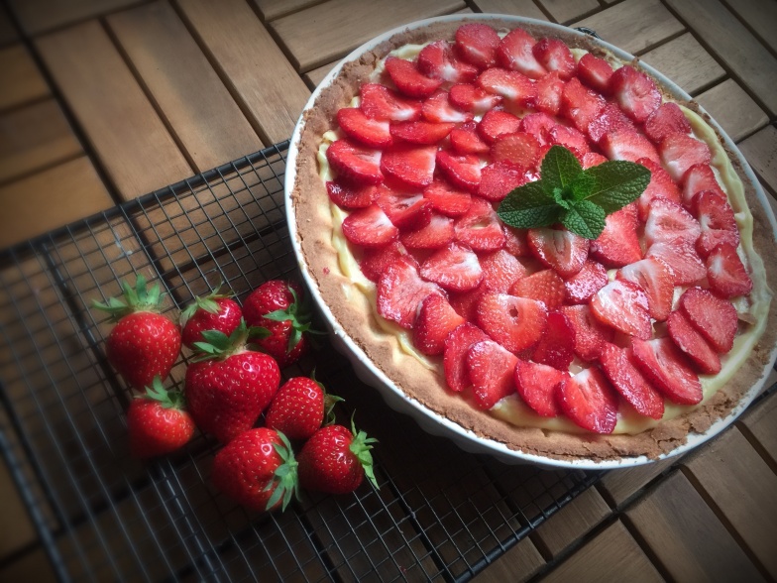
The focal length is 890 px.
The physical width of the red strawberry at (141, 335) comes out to 0.03 m.
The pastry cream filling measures 0.23 m across.
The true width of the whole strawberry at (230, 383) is 0.04 m.
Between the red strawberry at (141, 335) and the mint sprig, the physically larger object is the mint sprig.
